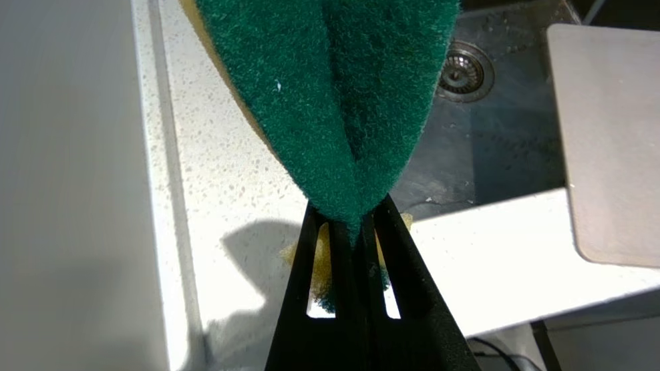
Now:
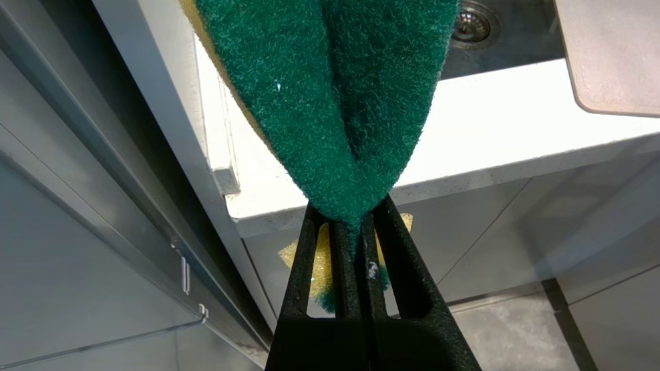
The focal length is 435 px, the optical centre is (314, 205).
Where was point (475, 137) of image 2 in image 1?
[464, 292]
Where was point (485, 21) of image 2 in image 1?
[478, 65]
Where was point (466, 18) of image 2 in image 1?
[458, 61]
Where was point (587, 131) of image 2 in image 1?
[584, 284]
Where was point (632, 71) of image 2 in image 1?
[635, 206]
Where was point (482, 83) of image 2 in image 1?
[474, 222]
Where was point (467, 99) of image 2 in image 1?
[457, 243]
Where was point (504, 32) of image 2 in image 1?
[497, 80]
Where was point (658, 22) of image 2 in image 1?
out of view
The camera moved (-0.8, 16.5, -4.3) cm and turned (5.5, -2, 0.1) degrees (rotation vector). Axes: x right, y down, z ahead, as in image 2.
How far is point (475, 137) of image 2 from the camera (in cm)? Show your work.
Match in image 1: (464, 292)
Lens distortion: small
Without the rotation = (464, 292) rotated by (-5.5, 2, -0.1) degrees = (485, 338)
Parallax in y = 338 - 137 = 201 px
Pixels from centre = 338 - 205 = 133 px
Depth = (focal length * move down - pixels from centre * move ahead) / parallax = (435 * 16.5 - 133 * (-4.3)) / 201 = (7177.5 - (-571.9)) / 201 = 7749.4 / 201 = 38.6 cm
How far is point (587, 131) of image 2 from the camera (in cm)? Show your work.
Match in image 1: (584, 284)
Lens distortion: small
Without the rotation = (584, 284) rotated by (-5.5, 2, -0.1) degrees = (612, 330)
Parallax in y = 330 - 131 = 199 px
Pixels from centre = 330 - 205 = 125 px
Depth = (focal length * move down - pixels from centre * move ahead) / parallax = (435 * 16.5 - 125 * (-4.3)) / 199 = (7177.5 - (-537.5)) / 199 = 7715 / 199 = 38.8 cm
